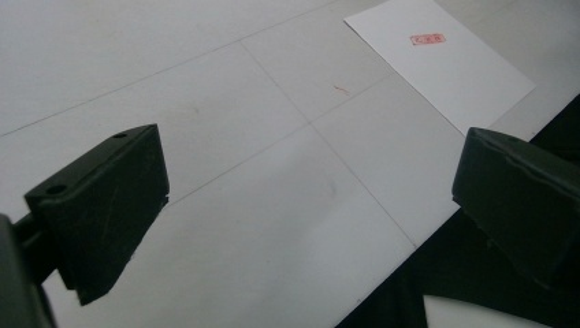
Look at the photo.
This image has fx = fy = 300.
1. Check which of pixel [420, 264] and pixel [483, 66] is farther from the camera.
Pixel [483, 66].
2. Which is nearest the camera out of pixel [350, 141] and pixel [573, 133]?
Pixel [350, 141].
3. Find the distance between the paper at [443, 70] and the camera.
Approx. 25.5 centimeters.
4. Checking: how far is pixel [360, 212] from my camera right now?
Approx. 18.8 centimeters.
5. Which of pixel [339, 256] and pixel [524, 110] is at the front, depth-wise?
Pixel [339, 256].
